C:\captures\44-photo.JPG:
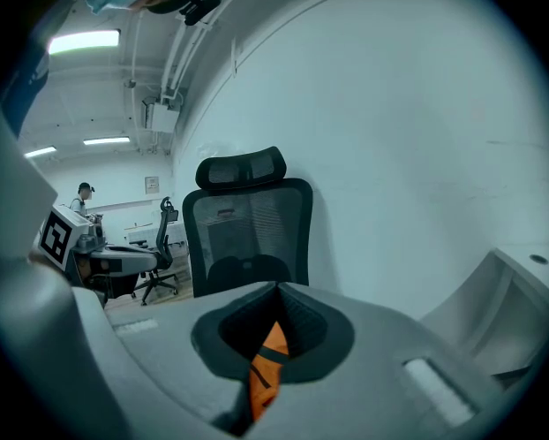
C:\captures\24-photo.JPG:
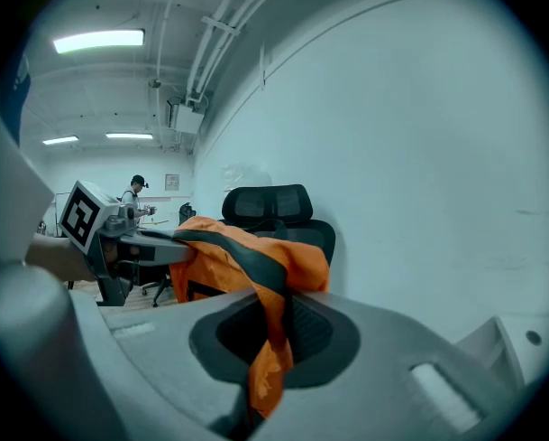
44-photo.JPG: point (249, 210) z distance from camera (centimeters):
51.7
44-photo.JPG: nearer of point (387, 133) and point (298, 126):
point (387, 133)
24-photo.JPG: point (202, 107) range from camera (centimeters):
203.6
